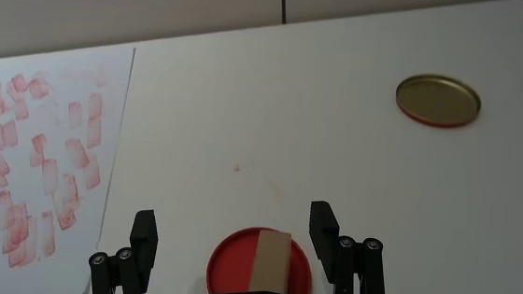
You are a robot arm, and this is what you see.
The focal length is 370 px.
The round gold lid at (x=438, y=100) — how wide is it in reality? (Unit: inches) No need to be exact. Somewhere near 3 in.
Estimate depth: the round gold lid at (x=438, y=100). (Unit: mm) The depth is 321 mm.
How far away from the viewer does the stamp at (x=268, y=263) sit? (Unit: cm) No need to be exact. Roughly 21 cm from the viewpoint.
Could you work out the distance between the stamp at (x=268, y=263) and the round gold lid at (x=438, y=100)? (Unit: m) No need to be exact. Estimated: 0.22 m.
